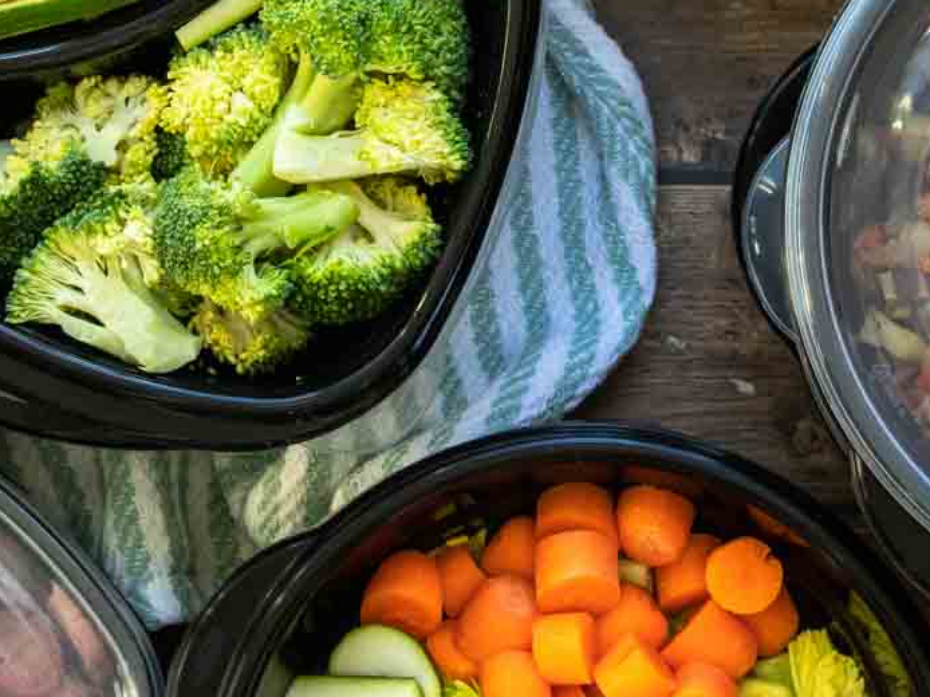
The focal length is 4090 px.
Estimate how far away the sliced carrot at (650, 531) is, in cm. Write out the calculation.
Edges: (654, 485), (654, 568)
Actual size ≈ 2.2 cm
Apparent size = 568 − 485 = 83 px
Distance from the camera = focal length × actual size ÷ apparent size = 4090 × 2.2 ÷ 83 = 108.4 cm
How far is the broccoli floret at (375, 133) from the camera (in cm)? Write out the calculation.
Edges: (274, 136), (467, 136)
Actual size ≈ 4.9 cm
Apparent size = 467 − 274 = 193 px
Distance from the camera = focal length × actual size ÷ apparent size = 4090 × 4.9 ÷ 193 = 103.8 cm
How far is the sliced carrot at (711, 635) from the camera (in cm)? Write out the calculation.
Edges: (679, 629), (750, 671)
Actual size ≈ 2.2 cm
Apparent size = √((750 − 679)² + (671 − 629)²) = 82 px
Distance from the camera = focal length × actual size ÷ apparent size = 4090 × 2.2 ÷ 82 = 109.7 cm
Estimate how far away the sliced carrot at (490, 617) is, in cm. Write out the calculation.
Edges: (520, 577), (476, 671)
Actual size ≈ 2.8 cm
Apparent size = √((520 − 476)² + (671 − 577)²) = 104 px
Distance from the camera = focal length × actual size ÷ apparent size = 4090 × 2.8 ÷ 104 = 110.1 cm
